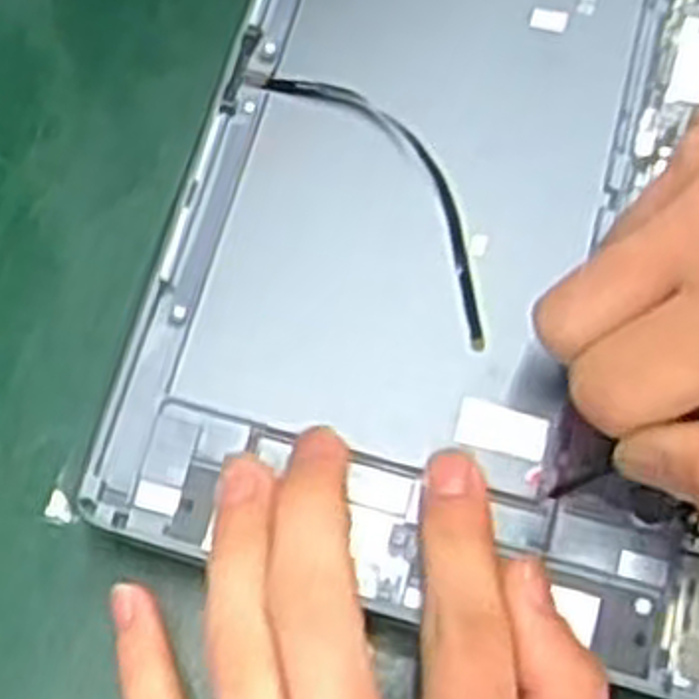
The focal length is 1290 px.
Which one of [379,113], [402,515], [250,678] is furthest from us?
[379,113]

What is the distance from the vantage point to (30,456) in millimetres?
335

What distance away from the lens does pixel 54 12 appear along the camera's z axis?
382 millimetres

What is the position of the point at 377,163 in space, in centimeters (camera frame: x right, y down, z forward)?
(0.7, -4.9, 33.8)

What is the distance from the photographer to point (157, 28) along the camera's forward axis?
38.0 cm

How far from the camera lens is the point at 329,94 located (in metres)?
0.346

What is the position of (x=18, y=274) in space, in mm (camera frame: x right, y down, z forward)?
(-92, -21, 354)

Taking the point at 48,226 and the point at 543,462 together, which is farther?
the point at 48,226

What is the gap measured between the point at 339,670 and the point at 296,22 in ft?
0.592

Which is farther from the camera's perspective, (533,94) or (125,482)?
(533,94)

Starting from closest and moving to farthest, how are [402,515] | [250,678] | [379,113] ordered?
1. [250,678]
2. [402,515]
3. [379,113]

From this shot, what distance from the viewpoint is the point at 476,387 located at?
1.051 ft

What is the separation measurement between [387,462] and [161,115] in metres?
0.128

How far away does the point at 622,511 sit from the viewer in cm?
30.9

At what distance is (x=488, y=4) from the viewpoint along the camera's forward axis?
356mm

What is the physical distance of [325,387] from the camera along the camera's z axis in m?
0.320

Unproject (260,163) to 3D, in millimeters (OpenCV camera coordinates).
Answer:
(-23, -49, 339)

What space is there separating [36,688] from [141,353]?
0.085 m

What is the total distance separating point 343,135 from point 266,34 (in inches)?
1.47

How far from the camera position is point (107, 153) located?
367 mm

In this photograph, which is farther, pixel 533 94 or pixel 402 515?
pixel 533 94

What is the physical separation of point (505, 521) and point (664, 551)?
0.035m
